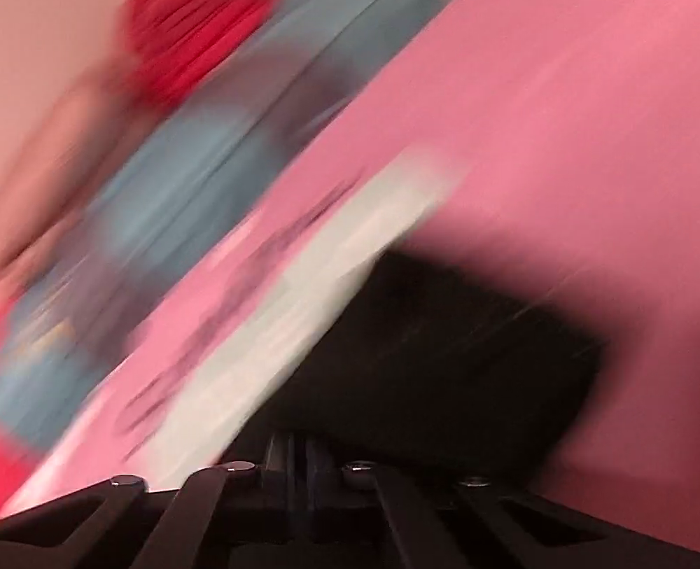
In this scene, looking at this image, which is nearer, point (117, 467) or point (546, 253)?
point (546, 253)

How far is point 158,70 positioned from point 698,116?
111.3 cm

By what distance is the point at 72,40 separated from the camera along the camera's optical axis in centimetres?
101.9

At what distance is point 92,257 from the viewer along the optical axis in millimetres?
732

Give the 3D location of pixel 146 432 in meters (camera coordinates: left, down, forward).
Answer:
(0.102, 0.074, 0.243)

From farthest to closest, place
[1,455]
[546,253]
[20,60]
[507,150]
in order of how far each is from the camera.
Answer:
1. [20,60]
2. [1,455]
3. [507,150]
4. [546,253]

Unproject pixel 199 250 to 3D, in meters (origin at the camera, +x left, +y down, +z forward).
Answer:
(0.211, -0.049, 0.717)

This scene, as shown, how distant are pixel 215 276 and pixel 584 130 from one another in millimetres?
206

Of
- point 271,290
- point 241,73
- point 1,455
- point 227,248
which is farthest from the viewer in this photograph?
point 241,73

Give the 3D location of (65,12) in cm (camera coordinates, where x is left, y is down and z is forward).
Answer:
(65.4, -66.4, 98.7)

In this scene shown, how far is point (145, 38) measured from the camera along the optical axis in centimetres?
99.5

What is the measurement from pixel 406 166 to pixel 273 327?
95 millimetres

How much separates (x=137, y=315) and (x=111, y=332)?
0.047 m

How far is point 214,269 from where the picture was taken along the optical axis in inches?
11.68

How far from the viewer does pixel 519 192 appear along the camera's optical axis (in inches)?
7.11

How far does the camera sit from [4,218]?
87.4cm

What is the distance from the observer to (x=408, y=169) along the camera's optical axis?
0.771 feet

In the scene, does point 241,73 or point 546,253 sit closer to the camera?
point 546,253

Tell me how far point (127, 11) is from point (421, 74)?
1020 millimetres

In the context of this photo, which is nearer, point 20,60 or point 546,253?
point 546,253

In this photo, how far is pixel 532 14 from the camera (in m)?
0.250

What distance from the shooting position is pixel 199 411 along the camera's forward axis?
223mm

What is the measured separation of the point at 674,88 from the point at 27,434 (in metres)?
0.865
